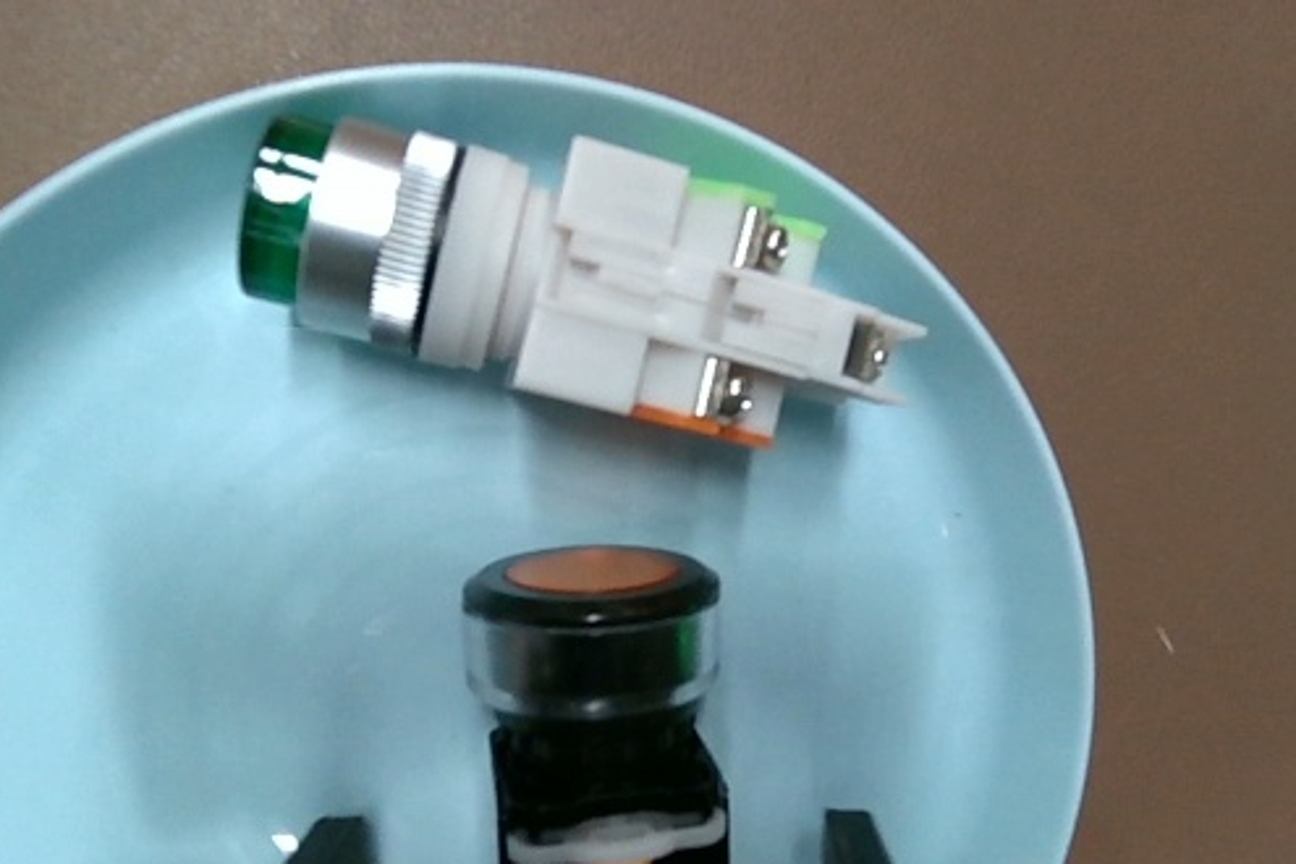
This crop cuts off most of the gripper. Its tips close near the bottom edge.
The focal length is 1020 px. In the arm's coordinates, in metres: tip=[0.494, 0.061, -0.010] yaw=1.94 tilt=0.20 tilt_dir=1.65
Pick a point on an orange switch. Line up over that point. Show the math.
Orange switch: pixel (595, 810)
Where the gripper would land: (599, 855)
Offset right in the picture ≈ -0.005 m
Offset up in the picture ≈ 0.027 m
Picture right, in the arm's axes = (cos(yaw), sin(yaw)) = (cos(1.94), sin(1.94)) = (-0.361, 0.933)
Picture up, in the arm's axes = (-sin(yaw), cos(yaw)) = (-0.933, -0.361)
Move = offset right × picture right + offset up × picture up = -0.005 × (-0.361, 0.933) + 0.027 × (-0.933, -0.361) = (-0.023, -0.014) m
Target = tip + move = (0.494, 0.061) + (-0.023, -0.014) = (0.471, 0.047) m
Distance to move = √((-0.023)² + (-0.014)²) = 0.027 m
Lined up to begin with (within 0.02 m)? 0.027 ≥ 0.02, so no
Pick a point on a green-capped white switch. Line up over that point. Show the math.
Green-capped white switch: pixel (564, 281)
Where the gripper would land: (599, 855)
Offset right in the picture ≈ -0.006 m
Offset up in the picture ≈ 0.090 m
Picture right, in the arm's axes = (cos(yaw), sin(yaw)) = (cos(1.94), sin(1.94)) = (-0.361, 0.933)
Picture up, in the arm's axes = (-sin(yaw), cos(yaw)) = (-0.933, -0.361)
Move = offset right × picture right + offset up × picture up = -0.006 × (-0.361, 0.933) + 0.090 × (-0.933, -0.361) = (-0.082, -0.038) m
Target = tip + move = (0.494, 0.061) + (-0.082, -0.038) = (0.412, 0.023) m
Distance to move = √((-0.082)² + (-0.038)²) = 0.090 m
Lined up to begin with (within 0.02 m)? 0.090 ≥ 0.02, so no
